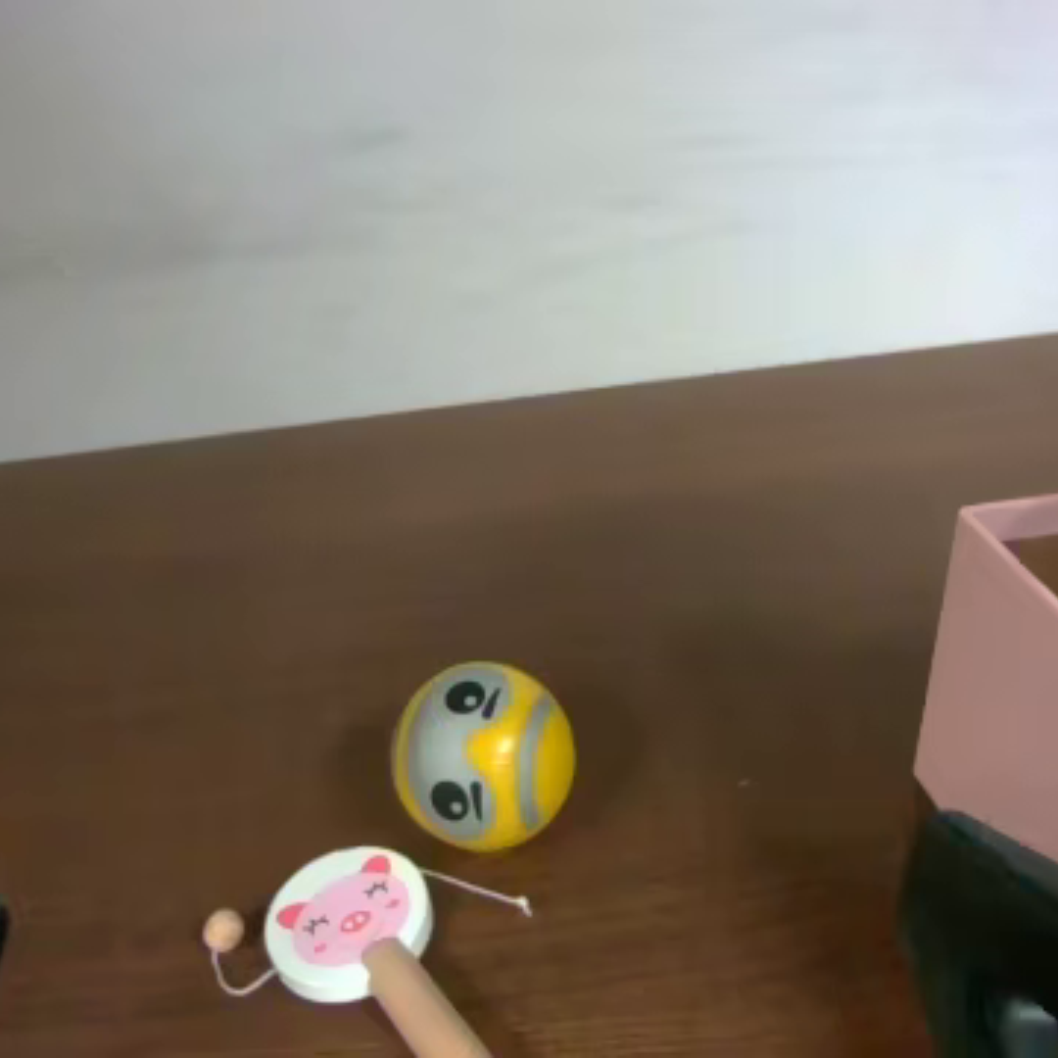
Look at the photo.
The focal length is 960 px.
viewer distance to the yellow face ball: 281mm.
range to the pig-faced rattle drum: 283mm.
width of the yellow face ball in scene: 56mm.
